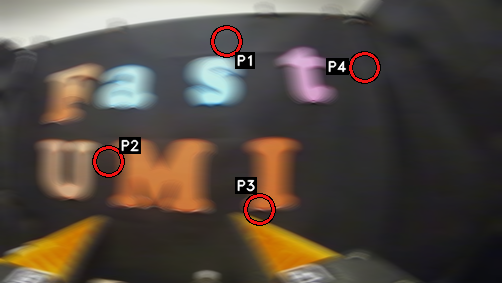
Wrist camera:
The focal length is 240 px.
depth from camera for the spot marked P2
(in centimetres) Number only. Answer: 80.0
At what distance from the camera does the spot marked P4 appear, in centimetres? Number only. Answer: 100.1
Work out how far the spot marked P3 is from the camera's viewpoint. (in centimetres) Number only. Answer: 81.5
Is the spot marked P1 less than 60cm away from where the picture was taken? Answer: No
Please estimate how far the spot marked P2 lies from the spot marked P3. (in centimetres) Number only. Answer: 59.1
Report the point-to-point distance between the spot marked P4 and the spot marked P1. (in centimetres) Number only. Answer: 66.3
